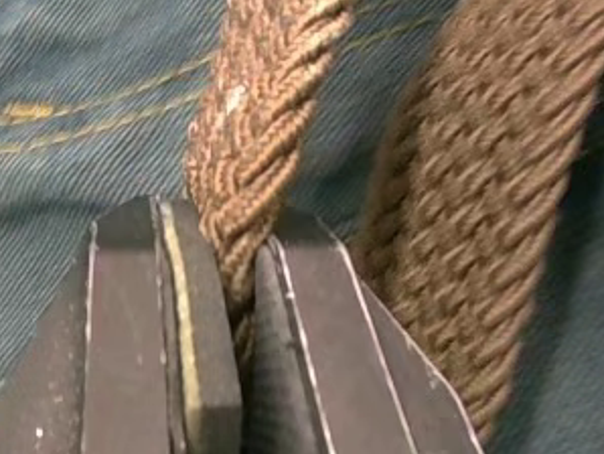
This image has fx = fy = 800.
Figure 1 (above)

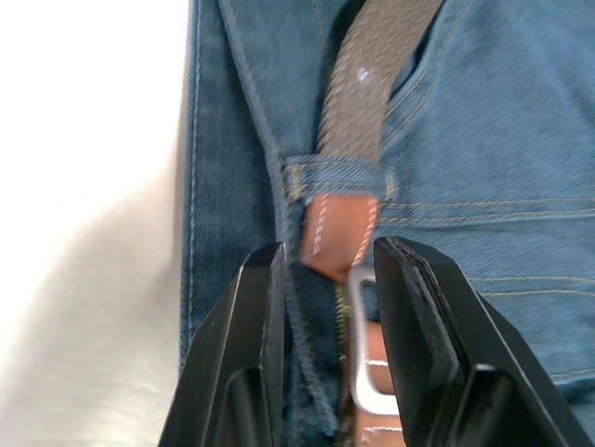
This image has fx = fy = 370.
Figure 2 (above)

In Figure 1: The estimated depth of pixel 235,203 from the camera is 8.1 cm.
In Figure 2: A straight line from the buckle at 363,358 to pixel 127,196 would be 8.6 cm long.
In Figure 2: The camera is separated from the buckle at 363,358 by 9.8 cm.
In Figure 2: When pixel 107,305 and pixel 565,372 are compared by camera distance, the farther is pixel 565,372.
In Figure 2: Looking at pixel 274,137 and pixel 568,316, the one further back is pixel 568,316.
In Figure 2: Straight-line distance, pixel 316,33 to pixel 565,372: 16.2 cm.
